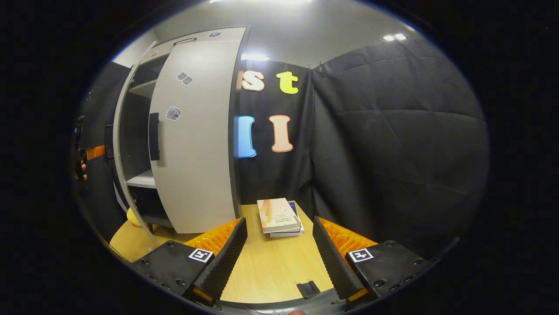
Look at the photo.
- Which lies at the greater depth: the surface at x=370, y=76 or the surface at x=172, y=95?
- The surface at x=370, y=76
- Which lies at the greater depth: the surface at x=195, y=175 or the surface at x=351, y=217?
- The surface at x=351, y=217
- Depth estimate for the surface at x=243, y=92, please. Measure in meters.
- 0.869 m
